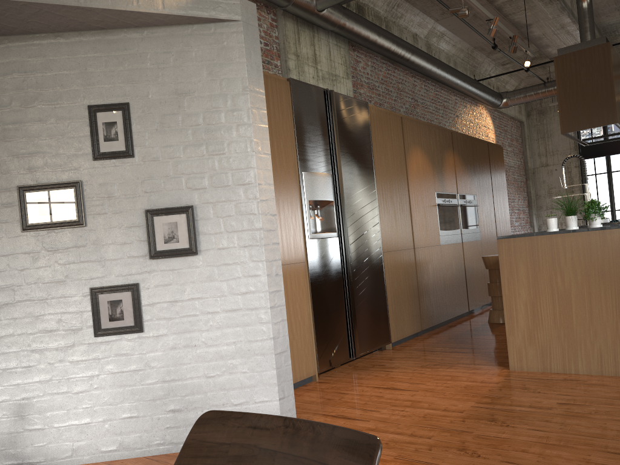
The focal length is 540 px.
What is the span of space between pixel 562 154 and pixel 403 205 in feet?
33.2

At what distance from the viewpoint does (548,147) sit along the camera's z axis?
603 inches

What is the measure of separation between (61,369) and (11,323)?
45 centimetres

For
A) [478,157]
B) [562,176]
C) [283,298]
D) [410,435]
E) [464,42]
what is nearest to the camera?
[410,435]

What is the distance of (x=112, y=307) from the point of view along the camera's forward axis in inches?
145

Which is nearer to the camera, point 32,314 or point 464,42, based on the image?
point 32,314

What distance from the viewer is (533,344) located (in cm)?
489

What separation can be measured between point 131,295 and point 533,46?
11198 mm

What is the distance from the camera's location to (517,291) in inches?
195

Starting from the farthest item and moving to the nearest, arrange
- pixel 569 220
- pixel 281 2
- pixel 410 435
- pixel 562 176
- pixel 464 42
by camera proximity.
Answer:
pixel 562 176, pixel 464 42, pixel 281 2, pixel 569 220, pixel 410 435

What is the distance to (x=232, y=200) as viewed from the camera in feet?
12.3

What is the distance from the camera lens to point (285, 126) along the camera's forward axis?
5.24 metres

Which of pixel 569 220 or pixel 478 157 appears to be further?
pixel 478 157

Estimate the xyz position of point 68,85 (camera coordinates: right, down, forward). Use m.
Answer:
(-1.65, -1.12, 3.67)

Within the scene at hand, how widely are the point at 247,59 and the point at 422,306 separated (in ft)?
15.1

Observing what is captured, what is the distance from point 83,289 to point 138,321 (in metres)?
0.43

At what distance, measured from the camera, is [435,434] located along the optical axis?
3.57 m

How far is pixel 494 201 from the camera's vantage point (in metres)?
10.1

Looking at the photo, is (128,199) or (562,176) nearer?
(128,199)

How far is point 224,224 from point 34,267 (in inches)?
51.7

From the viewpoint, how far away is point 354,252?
6.03 metres

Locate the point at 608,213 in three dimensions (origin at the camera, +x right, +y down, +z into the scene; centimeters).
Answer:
(810, -99, 1454)

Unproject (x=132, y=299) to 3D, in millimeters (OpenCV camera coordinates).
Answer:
(-1214, 340, 3679)
